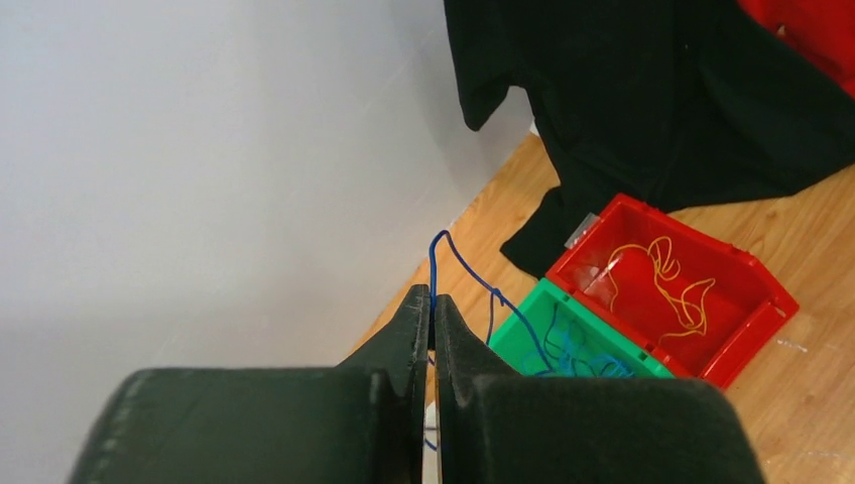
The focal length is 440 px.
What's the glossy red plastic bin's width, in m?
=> 0.119
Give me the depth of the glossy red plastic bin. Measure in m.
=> 0.501
